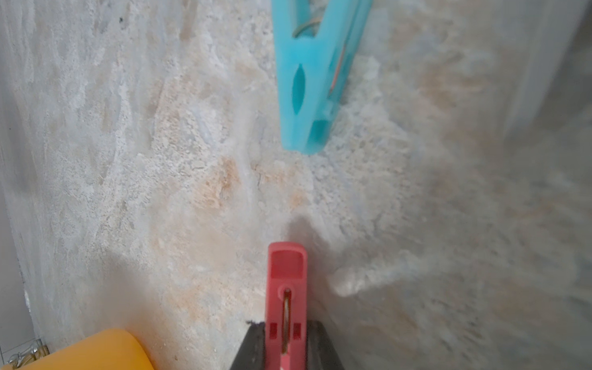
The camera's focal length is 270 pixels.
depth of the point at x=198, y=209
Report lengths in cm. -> About 13.1cm.
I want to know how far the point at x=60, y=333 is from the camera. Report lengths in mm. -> Somewhere near 383mm.
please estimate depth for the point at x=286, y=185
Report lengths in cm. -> Roughly 9.5cm.
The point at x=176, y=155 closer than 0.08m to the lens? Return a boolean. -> false
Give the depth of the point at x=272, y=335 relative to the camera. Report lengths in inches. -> It's 3.3in away.
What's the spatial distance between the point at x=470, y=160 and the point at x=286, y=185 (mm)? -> It comes to 54mm.
